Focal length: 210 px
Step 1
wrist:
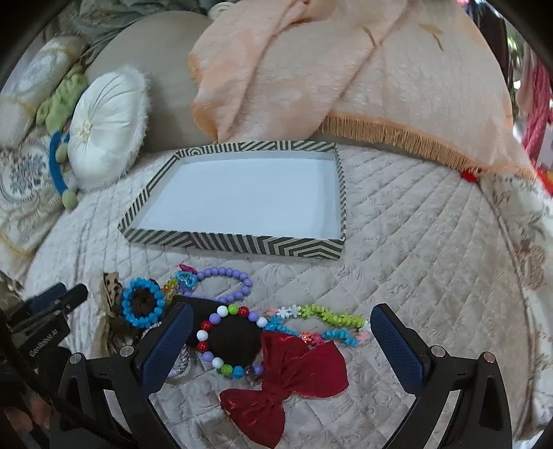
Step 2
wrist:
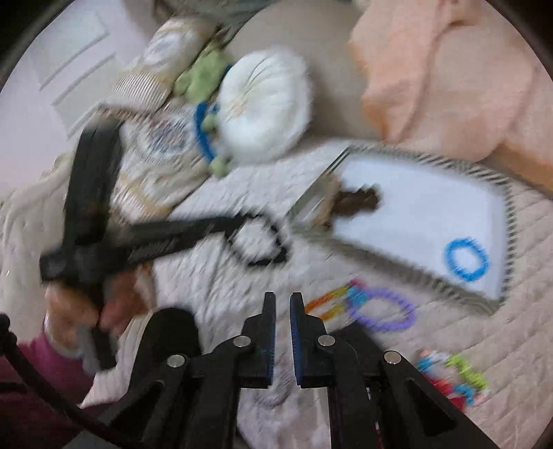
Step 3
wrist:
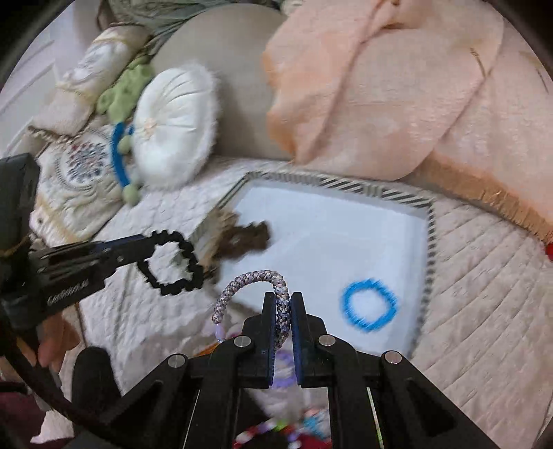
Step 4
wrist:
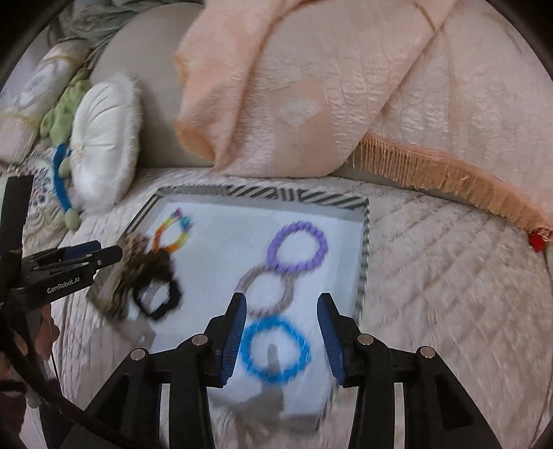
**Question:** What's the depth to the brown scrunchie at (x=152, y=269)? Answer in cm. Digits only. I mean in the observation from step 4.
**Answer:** 22.5

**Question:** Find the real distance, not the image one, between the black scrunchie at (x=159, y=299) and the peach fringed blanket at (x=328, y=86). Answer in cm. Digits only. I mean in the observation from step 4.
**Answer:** 32.0

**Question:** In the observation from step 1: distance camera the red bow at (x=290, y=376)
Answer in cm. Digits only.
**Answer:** 14.4

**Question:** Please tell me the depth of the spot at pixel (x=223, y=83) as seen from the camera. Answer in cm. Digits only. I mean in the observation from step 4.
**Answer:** 22.9

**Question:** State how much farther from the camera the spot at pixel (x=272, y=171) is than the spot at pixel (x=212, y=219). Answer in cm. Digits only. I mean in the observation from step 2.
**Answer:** 35.2

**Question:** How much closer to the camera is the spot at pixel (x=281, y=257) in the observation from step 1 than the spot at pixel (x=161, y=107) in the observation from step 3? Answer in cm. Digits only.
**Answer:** 15.4

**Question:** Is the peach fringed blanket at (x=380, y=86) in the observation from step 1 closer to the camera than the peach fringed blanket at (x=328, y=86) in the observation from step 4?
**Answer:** No.

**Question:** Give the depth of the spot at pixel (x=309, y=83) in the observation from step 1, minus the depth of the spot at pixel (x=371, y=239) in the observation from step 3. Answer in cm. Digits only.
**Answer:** 4.6

